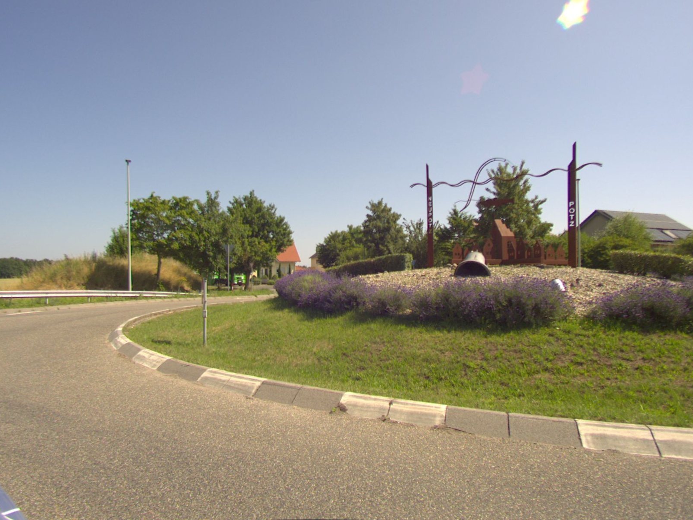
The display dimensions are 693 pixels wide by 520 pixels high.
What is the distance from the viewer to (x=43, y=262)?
29.9 metres

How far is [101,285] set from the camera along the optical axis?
31.0 meters

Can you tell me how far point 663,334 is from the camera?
6.82 metres

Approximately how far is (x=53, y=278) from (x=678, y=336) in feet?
111

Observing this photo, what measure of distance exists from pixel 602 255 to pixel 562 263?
82.6 ft

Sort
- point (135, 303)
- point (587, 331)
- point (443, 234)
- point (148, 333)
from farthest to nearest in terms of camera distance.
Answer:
point (443, 234), point (135, 303), point (148, 333), point (587, 331)

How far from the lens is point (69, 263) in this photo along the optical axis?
3187cm

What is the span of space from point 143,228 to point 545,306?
96.7 ft

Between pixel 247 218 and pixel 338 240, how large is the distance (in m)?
25.4

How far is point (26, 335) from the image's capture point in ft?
33.2

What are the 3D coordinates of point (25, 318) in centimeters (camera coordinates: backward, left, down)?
(-1493, 1163, 207)

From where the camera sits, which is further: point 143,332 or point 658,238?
point 658,238

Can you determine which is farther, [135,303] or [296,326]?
[135,303]

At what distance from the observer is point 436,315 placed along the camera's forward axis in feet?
25.0

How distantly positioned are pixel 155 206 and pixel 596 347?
30062 millimetres

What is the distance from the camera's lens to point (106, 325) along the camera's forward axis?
11.7 meters

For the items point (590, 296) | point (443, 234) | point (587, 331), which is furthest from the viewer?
point (443, 234)

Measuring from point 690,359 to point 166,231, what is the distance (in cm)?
3164

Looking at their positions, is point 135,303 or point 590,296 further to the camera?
point 135,303

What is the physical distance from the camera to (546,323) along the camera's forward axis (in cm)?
716

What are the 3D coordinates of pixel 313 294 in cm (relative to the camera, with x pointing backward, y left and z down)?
(-1026, 80, 80)

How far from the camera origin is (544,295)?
7233 mm

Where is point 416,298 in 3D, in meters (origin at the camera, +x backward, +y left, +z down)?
(-7.97, -1.27, 0.69)
